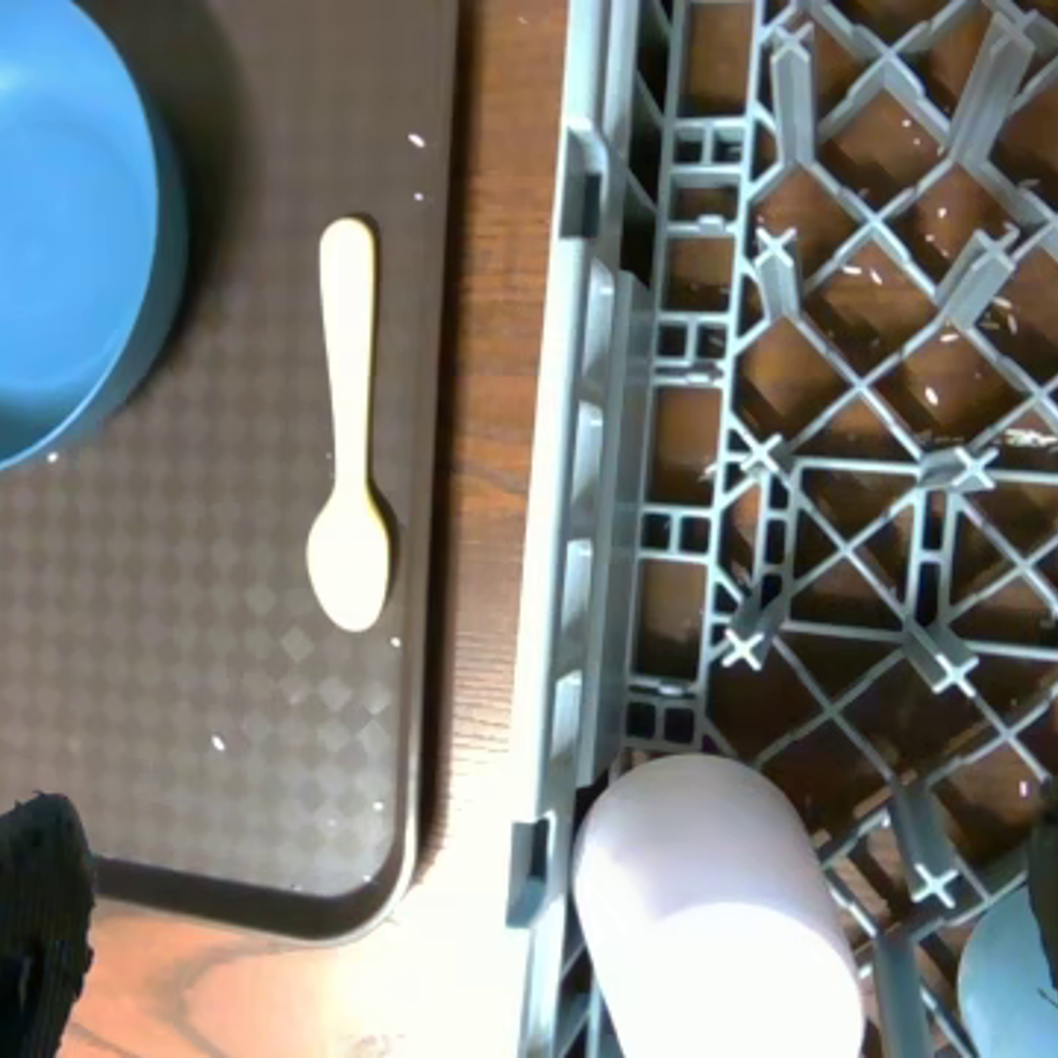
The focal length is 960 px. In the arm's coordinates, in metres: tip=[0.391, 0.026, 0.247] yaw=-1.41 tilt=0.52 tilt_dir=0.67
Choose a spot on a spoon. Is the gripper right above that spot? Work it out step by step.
Spoon: at (351, 548)
Going straight down, the gripper lands at: (731, 643)
Offset right in the image ≈ -0.148 m
Offset up in the image ≈ 0.030 m
Image right, in the arm's axes = (cos(yaw), sin(yaw)) = (cos(-1.41), sin(-1.41)) = (0.160, -0.987)
Image up, in the arm's axes = (-sin(yaw), cos(yaw)) = (0.987, 0.160)
Move = offset right × image right + offset up × image up = -0.148 × (0.160, -0.987) + 0.030 × (0.987, 0.160) = (0.006, 0.151) m
New position = tip + move = (0.391, 0.026) + (0.006, 0.151) = (0.397, 0.177) m
Distance to move = √(0.006² + 0.151²) = 0.151 m
Lined up (within 0.02 m)? 0.151 ≥ 0.02, so no
